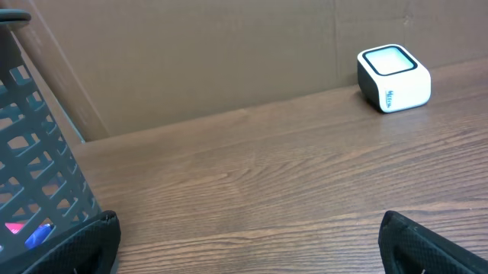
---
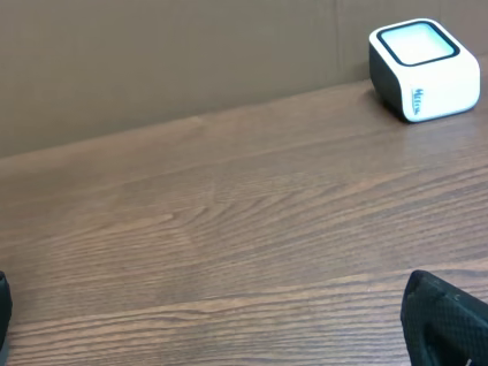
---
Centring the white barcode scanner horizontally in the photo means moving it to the left.
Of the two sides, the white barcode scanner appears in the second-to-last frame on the right.
